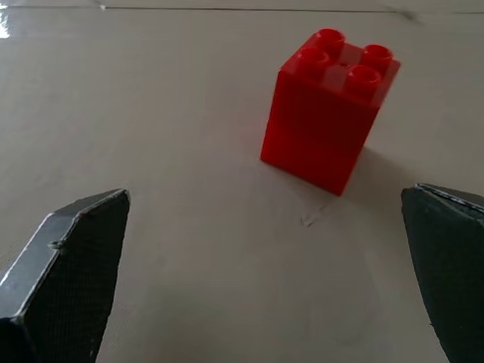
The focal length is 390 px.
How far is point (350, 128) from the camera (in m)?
0.127
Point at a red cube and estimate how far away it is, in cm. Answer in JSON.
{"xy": [329, 110], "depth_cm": 12.7}
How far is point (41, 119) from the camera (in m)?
0.157
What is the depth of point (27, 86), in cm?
17.1
